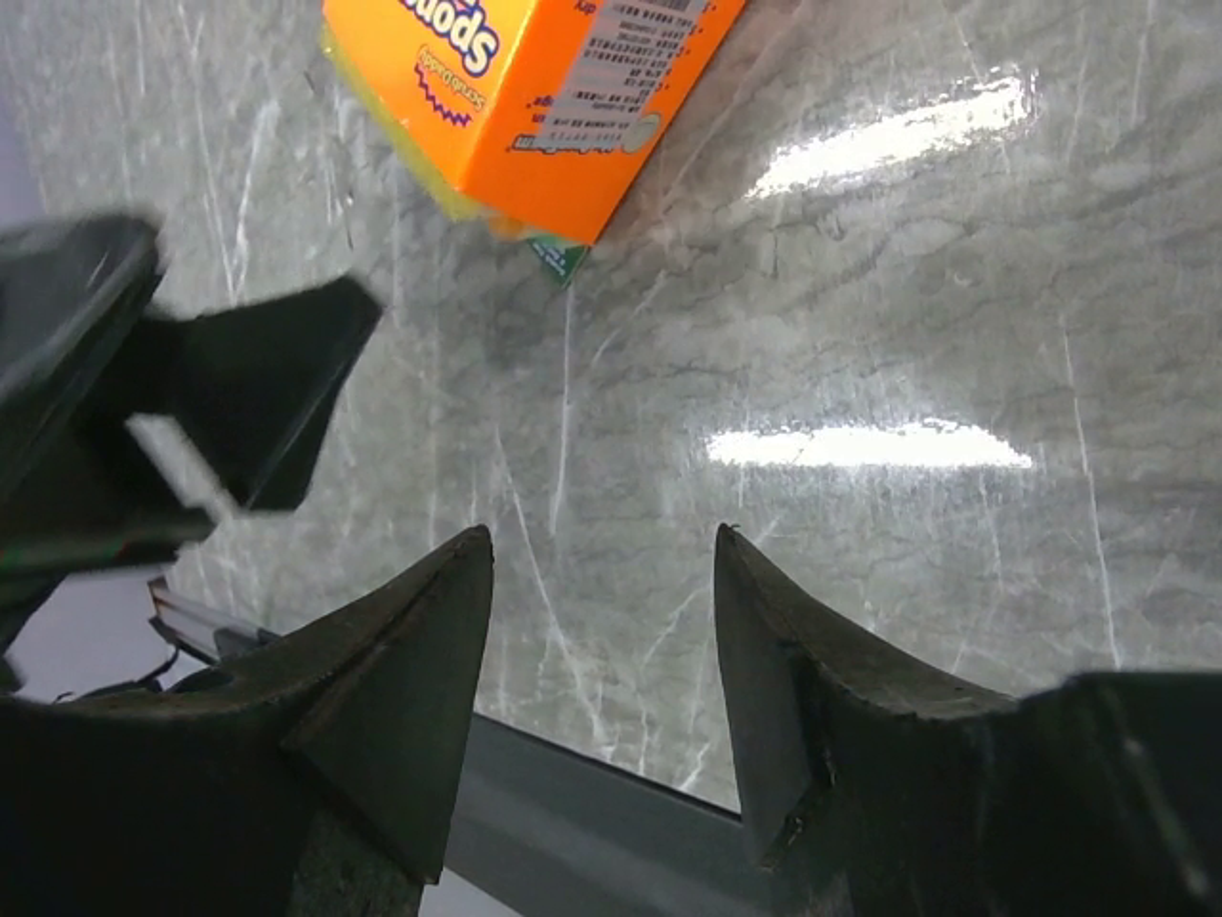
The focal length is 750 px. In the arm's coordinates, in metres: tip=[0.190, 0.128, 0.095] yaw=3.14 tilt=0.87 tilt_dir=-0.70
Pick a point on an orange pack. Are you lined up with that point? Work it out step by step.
Orange pack: at (527, 109)
Going straight down, the gripper lands at: (819, 440)
Offset right in the picture ≈ -0.047 m
Offset up in the picture ≈ 0.084 m
Picture right, in the arm's axes = (cos(yaw), sin(yaw)) = (cos(3.14), sin(3.14)) = (-1.000, 0.002)
Picture up, in the arm's axes = (-sin(yaw), cos(yaw)) = (-0.002, -1.000)
Move = offset right * picture right + offset up * picture up = -0.047 * (-1.000, 0.002) + 0.084 * (-0.002, -1.000) = (0.047, -0.084) m
New position = tip + move = (0.190, 0.128) + (0.047, -0.084) = (0.237, 0.044) m
Distance to move = sqrt(0.047^2 + (-0.084)^2) = 0.096 m
Lined up (within 0.02 m)? 0.096 >= 0.02, so no
